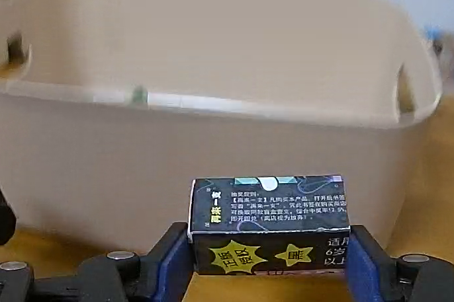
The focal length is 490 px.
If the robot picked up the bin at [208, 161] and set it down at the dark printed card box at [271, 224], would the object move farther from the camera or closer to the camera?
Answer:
Closer.
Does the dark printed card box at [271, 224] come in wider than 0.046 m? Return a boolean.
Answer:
False
